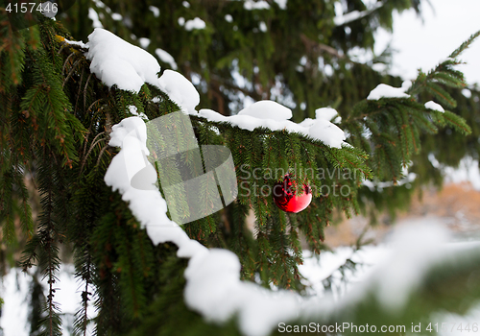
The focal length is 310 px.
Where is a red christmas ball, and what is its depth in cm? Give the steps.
Location: (291, 196)
Edge pixels: (274, 187), (309, 204)
Size in the image = √((309 - 274)² + (204 - 187)²) = 39 px
Actual size ≈ 7.0 cm
Depth = focal length · actual size / size in the image = 310 · 7.0 / 39 = 55.6 cm
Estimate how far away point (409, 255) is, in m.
0.286
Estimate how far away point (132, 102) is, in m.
0.514
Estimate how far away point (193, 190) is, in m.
0.541
